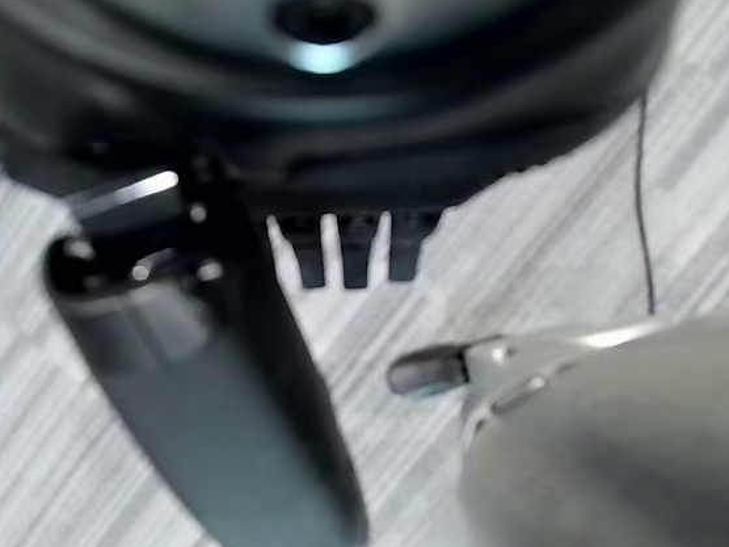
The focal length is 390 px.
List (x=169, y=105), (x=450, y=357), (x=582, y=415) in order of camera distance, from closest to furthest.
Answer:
(x=169, y=105), (x=582, y=415), (x=450, y=357)

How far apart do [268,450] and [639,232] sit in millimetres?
702

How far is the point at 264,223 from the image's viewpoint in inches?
2.95

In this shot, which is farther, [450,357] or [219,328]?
[450,357]

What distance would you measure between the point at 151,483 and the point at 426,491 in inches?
17.39

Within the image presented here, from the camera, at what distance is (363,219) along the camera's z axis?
120 millimetres

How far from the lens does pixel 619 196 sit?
615 millimetres

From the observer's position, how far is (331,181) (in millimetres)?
66

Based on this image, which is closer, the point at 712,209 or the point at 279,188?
the point at 279,188

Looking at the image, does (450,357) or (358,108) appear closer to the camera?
(358,108)

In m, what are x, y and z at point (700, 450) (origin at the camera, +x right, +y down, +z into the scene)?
(0.111, 0.059, 0.132)

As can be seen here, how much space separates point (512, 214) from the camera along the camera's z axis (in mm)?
613

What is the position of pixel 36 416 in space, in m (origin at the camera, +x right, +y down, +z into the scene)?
(-0.544, 0.236, 0.613)

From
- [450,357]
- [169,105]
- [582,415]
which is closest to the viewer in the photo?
[169,105]

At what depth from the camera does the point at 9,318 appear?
62.5 centimetres

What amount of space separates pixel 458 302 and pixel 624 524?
1.590 feet

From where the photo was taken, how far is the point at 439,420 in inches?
23.93

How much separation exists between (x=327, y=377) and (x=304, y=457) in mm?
567

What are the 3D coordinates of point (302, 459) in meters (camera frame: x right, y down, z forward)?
(-0.011, 0.032, 0.066)

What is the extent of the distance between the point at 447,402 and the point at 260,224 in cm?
59.7

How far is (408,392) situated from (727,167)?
0.57 m

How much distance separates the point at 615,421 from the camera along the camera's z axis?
0.17m

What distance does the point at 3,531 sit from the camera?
612 mm
